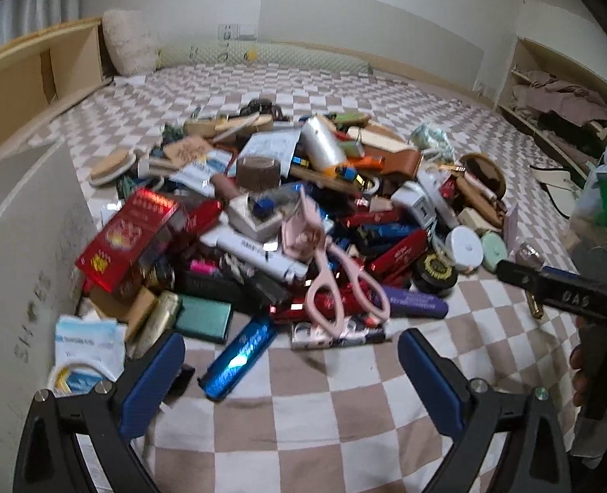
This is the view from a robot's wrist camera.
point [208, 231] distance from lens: 0.22 metres
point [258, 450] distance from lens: 0.12 metres
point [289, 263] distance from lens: 0.19 metres
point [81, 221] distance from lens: 0.16 metres
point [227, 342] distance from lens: 0.18 metres
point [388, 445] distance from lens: 0.13 metres
